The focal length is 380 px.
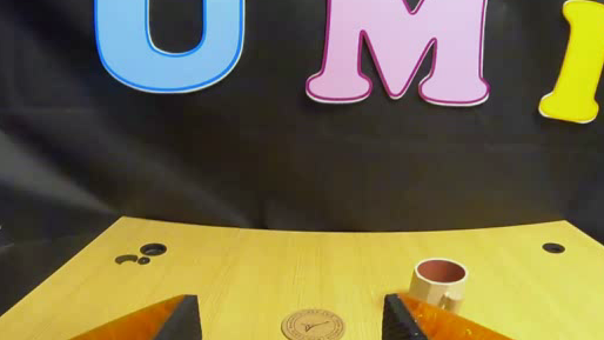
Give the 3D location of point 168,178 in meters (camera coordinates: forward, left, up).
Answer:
(0.748, 0.276, -0.023)

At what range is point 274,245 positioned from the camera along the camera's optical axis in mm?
756

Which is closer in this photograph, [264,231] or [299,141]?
[299,141]

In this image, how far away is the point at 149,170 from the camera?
0.73 m

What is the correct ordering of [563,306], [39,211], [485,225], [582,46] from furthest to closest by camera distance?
[485,225] > [39,211] > [582,46] > [563,306]

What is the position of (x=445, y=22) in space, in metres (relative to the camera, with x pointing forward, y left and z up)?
(0.603, -0.266, 0.298)

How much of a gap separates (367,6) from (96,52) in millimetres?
504

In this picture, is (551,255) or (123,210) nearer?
(551,255)

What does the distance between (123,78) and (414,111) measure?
545mm

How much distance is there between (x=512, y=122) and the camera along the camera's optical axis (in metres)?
0.69

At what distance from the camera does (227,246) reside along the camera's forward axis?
734 millimetres

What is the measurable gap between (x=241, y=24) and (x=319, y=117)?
236mm

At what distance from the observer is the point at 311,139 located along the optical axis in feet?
2.31

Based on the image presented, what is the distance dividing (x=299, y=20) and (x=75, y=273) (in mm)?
638

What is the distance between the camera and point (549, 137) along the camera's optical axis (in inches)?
27.43

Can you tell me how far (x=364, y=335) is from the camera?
480mm

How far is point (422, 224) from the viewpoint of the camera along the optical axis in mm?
798

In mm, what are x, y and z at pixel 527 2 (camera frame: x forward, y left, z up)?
(576, -450, 358)

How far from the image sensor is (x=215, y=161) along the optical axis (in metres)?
0.73

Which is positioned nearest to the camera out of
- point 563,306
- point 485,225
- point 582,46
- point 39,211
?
point 563,306

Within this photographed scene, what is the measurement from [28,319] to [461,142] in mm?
836

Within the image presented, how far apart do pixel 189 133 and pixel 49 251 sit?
0.47 meters

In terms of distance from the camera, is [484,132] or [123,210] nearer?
[484,132]
